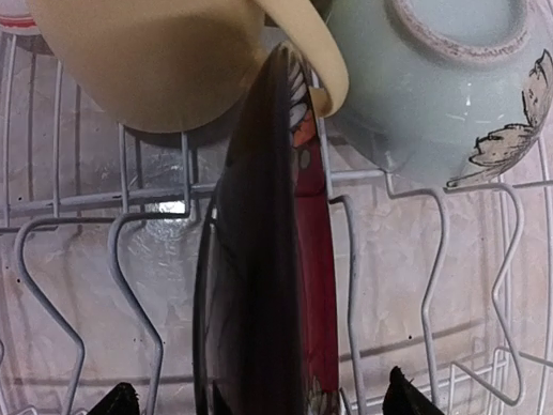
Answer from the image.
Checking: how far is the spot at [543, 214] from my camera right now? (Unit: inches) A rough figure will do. Roughly 8 inches
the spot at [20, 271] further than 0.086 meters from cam Yes
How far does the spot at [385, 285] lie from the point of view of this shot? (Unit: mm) Roughly 193 millimeters
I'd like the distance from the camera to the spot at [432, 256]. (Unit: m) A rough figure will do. Roughly 0.20 meters
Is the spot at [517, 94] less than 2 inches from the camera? No
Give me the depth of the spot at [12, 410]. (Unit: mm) Roughly 155 millimeters
